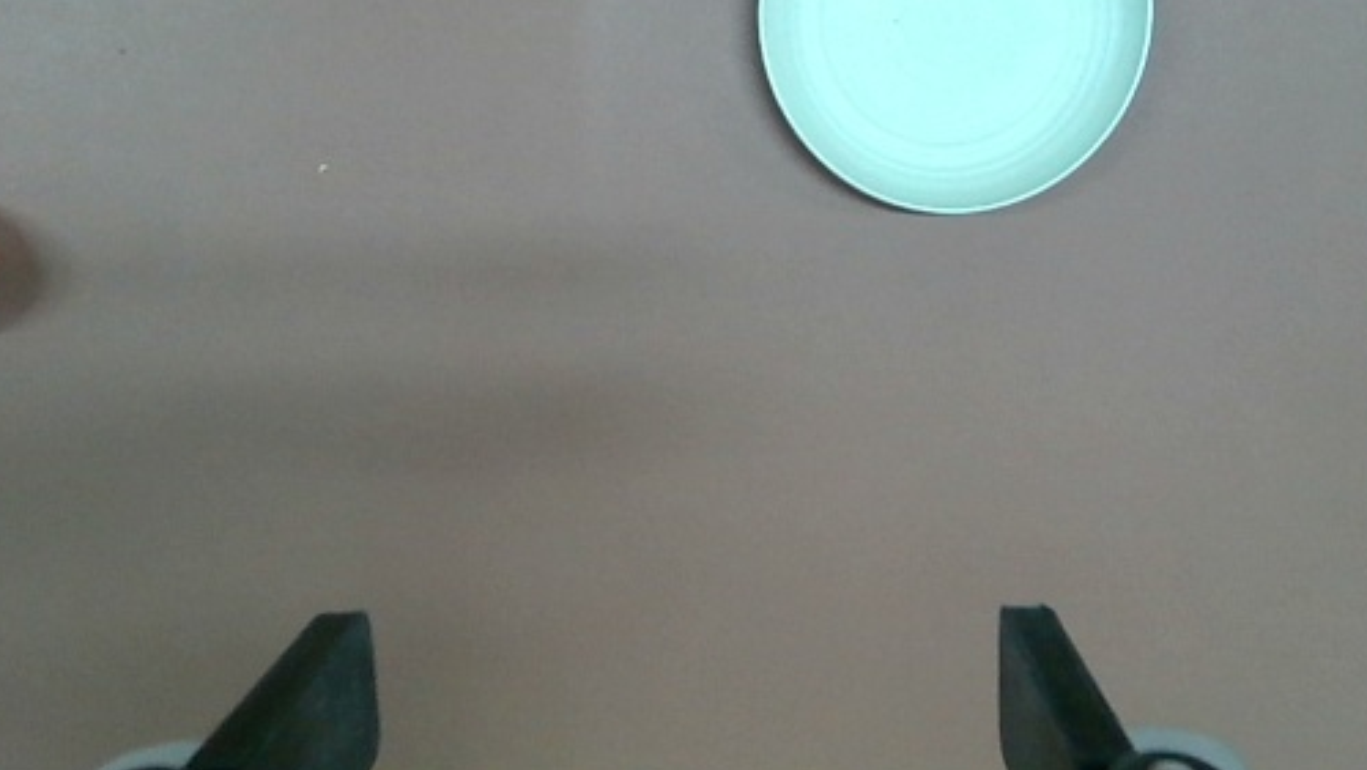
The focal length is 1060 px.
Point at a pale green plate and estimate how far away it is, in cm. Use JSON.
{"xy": [954, 12], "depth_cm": 62.0}
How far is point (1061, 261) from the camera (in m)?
0.642
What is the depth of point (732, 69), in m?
0.622
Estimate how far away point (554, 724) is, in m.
0.668
